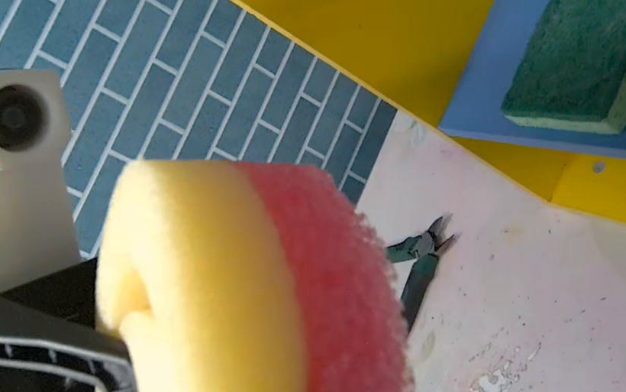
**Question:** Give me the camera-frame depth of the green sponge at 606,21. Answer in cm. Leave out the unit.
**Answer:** 26.7

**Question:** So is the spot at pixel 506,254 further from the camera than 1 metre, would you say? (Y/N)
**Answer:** N.

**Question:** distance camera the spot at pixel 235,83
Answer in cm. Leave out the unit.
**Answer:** 71.9

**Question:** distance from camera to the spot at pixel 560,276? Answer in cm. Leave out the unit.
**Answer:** 42.9

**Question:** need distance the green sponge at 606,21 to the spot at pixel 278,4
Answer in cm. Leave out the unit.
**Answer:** 19.1

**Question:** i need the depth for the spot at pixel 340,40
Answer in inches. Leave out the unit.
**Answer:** 13.9

